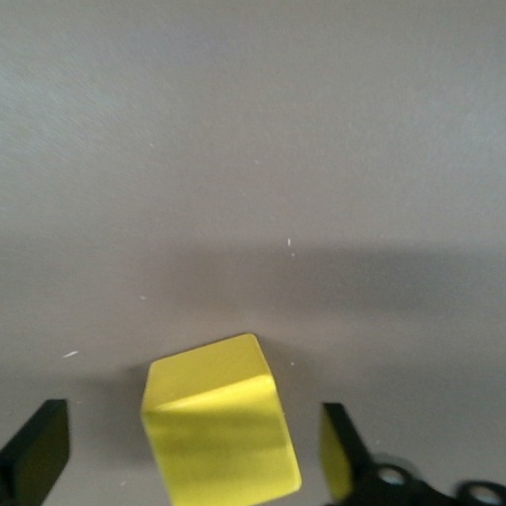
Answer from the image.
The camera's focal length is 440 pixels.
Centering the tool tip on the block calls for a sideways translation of 0.6 centimeters right.
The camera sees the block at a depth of 15.7 centimeters.
